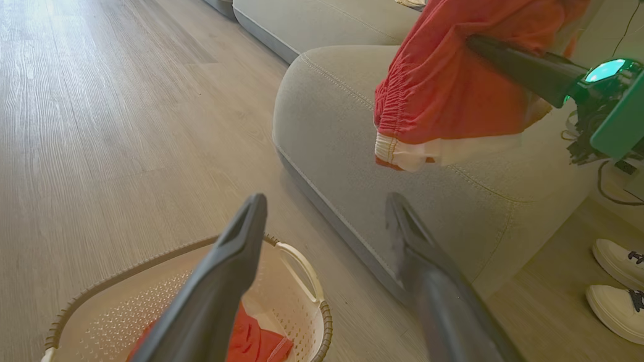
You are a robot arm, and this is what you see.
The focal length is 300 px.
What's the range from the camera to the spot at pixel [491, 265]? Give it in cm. 42 cm.
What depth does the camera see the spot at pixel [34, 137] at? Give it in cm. 74 cm.
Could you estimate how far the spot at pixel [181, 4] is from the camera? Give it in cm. 175 cm.
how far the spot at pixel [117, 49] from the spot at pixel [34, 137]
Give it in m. 0.60 m.
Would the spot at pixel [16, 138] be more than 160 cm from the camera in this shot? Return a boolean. False
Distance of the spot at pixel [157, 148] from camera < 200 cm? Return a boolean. True
